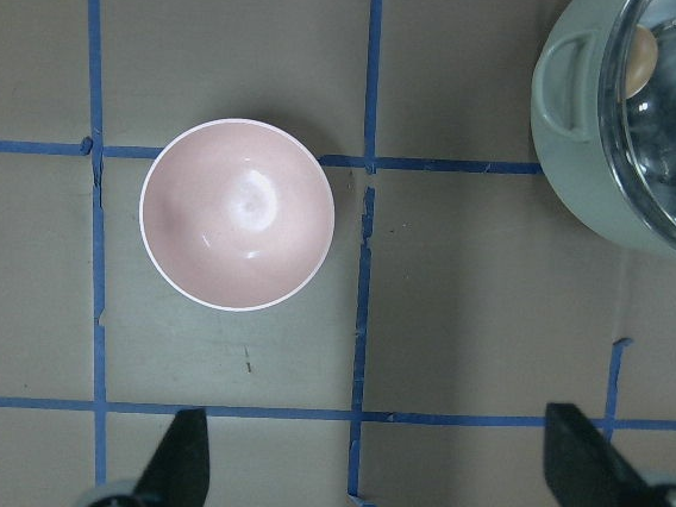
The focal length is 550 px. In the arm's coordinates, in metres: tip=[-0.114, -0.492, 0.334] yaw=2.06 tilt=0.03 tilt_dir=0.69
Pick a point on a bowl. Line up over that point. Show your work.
Bowl: at (237, 204)
Going straight down, the gripper lands at: (341, 237)
Error right in the image ≈ -0.092 m
Error up in the image ≈ 0.032 m
Image right, in the arm's axes = (cos(yaw), sin(yaw)) = (cos(2.06), sin(2.06)) = (-0.470, 0.883)
Image up, in the arm's axes = (-sin(yaw), cos(yaw)) = (-0.883, -0.470)
Move = error right * image right + error up * image up = -0.092 * (-0.470, 0.883) + 0.032 * (-0.883, -0.470) = (0.015, -0.096) m
New position = tip + move = (-0.114, -0.492) + (0.015, -0.096) = (-0.099, -0.588) m
Length of the move = sqrt(0.015^2 + (-0.096)^2) = 0.097 m
Lined up already (within 0.02 m)? 0.097 >= 0.02, so no
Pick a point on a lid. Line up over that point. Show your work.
Lid: at (652, 85)
Going straight down, the gripper lands at: (341, 237)
Error right in the image ≈ 0.252 m
Error up in the image ≈ 0.127 m
Image right, in the arm's axes = (cos(yaw), sin(yaw)) = (cos(2.06), sin(2.06)) = (-0.470, 0.883)
Image up, in the arm's axes = (-sin(yaw), cos(yaw)) = (-0.883, -0.470)
Move = error right * image right + error up * image up = 0.252 * (-0.470, 0.883) + 0.127 * (-0.883, -0.470) = (-0.231, 0.163) m
New position = tip + move = (-0.114, -0.492) + (-0.231, 0.163) = (-0.345, -0.329) m
Length of the move = sqrt((-0.231)^2 + 0.163^2) = 0.283 m
Lined up already (within 0.02 m)? 0.283 >= 0.02, so no
